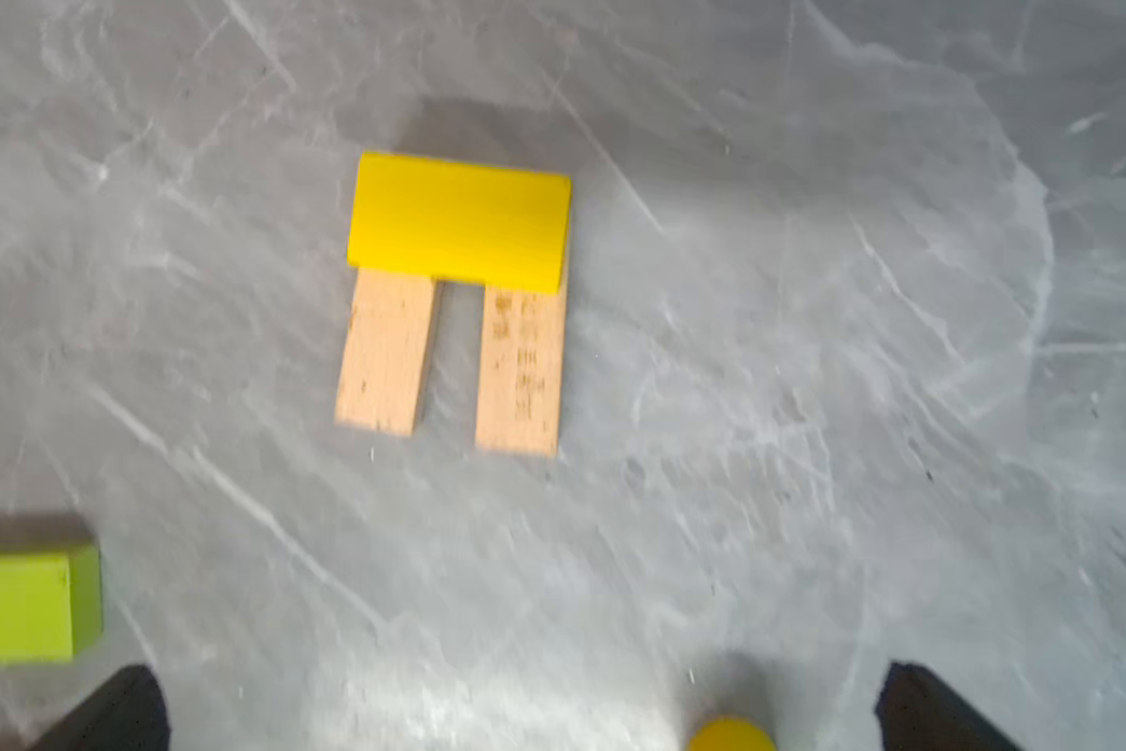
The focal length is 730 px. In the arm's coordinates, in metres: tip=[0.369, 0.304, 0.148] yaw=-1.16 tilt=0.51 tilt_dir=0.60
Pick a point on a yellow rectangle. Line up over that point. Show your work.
Yellow rectangle: at (458, 219)
Going straight down, the gripper lands at: (557, 476)
Offset right in the picture: about -0.026 m
Offset up in the picture: about 0.071 m
Picture right, in the arm's axes = (cos(yaw), sin(yaw)) = (cos(-1.16), sin(-1.16)) = (0.399, -0.917)
Picture up, in the arm's axes = (-sin(yaw), cos(yaw)) = (0.917, 0.399)
Move = offset right * picture right + offset up * picture up = -0.026 * (0.399, -0.917) + 0.071 * (0.917, 0.399) = (0.055, 0.052) m
Goal = tip + move = (0.369, 0.304) + (0.055, 0.052) = (0.424, 0.356) m
Length of the move = sqrt(0.055^2 + 0.052^2) = 0.076 m
Lined up to begin with (within 0.02 m)? 0.076 >= 0.02, so no
